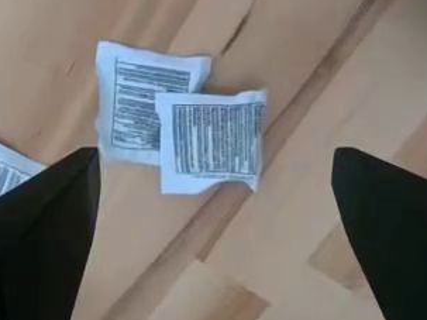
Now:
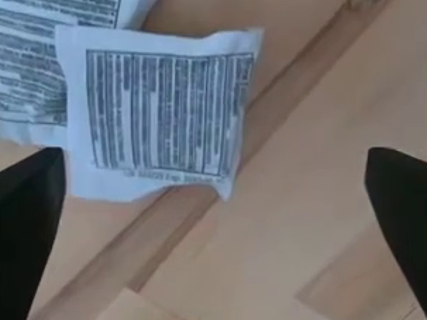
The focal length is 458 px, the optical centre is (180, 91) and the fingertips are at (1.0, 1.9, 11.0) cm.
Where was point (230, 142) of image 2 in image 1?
[254, 153]
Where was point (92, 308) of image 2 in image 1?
[174, 273]
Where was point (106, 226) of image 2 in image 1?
[183, 212]
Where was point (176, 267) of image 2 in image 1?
[227, 241]
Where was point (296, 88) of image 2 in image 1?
[291, 121]
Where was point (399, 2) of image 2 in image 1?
[343, 70]
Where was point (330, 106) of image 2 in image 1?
[313, 130]
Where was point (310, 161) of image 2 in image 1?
[305, 164]
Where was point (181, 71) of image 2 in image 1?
[224, 113]
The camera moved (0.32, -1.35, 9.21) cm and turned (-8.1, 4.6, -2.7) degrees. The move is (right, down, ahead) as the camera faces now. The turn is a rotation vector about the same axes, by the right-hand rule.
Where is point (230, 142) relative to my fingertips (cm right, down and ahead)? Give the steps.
Same point in image 1: (254, 153)
Lens distortion: small
With the camera's turn undone = (254, 153) rotated by (8.1, -4.6, 2.7) degrees = (215, 90)
Shift in y = 90 − 142 = -52 px
Pixels from centre = 90 − 91 = -1 px
Depth = (focal length × move down − pixels from centre × move ahead) ÷ shift = (458 × (-1.35) − (-1) × 9.21) ÷ (-52) = (-618.3 − (-9.21)) ÷ (-52) = -609.09 ÷ (-52) = 11.7 cm
Right of the camera = (x − centre x) × depth ÷ focal length = (230 − 180) × 11.7 ÷ 458 = 1.3 cm
Down from the camera = (y − centre y) × depth ÷ focal length = (142 − 91) × 11.7 ÷ 458 = 1.3 cm
Offset = (right, down, depth) − fingertips = (1.3, 1.3, 11.7) − (1.0, 1.9, 11.0) = (0.3, -0.6, 0.7) cm
Between the fingers? maybe
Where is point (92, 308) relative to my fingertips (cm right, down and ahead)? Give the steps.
Same point in image 1: (174, 273)
Lens distortion: small
With the camera's turn undone = (174, 273) rotated by (8.1, -4.6, 2.7) degrees = (131, 201)
Shift in y = 201 − 308 = -107 px
Pixels from centre = 201 − 91 = 110 px
Depth = (focal length × move down − pixels from centre × move ahead) ÷ shift = (458 × (-1.35) − 110 × 9.21) ÷ (-107) = (-618.3 − 1013.1) ÷ (-107) = -1631.4 ÷ (-107) = 15.2 cm
Right of the camera = (x − centre x) × depth ÷ focal length = (92 − 180) × 15.2 ÷ 458 = -2.9 cm
Down from the camera = (y − centre y) × depth ÷ focal length = (308 − 91) × 15.2 ÷ 458 = 7.2 cm
Offset = (right, down, depth) − fingertips = (-2.9, 7.2, 15.2) − (1.0, 1.9, 11.0) = (-3.9, 5.3, 4.2) cm
Between the fingers? no
